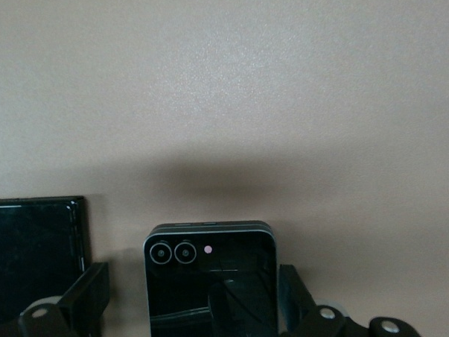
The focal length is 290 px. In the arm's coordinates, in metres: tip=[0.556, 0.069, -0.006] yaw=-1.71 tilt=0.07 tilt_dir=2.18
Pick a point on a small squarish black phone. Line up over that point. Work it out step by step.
Small squarish black phone: pixel (211, 271)
Going straight down, the gripper lands at: (194, 270)
Offset right in the image ~ 0.010 m
Offset up in the image ~ 0.004 m
Image right, in the arm's axes = (cos(yaw), sin(yaw)) = (cos(-1.71), sin(-1.71)) = (-0.139, -0.990)
Image up, in the arm's axes = (-sin(yaw), cos(yaw)) = (0.990, -0.139)
Move = offset right * image right + offset up * image up = 0.010 * (-0.139, -0.990) + 0.004 * (0.990, -0.139) = (0.003, -0.010) m
Goal = tip + move = (0.556, 0.069) + (0.003, -0.010) = (0.559, 0.059) m
Distance to move = sqrt(0.003**2 + (-0.010)**2) = 0.010 m
Lined up before moving (within 0.02 m)? 0.010 < 0.02, so yes
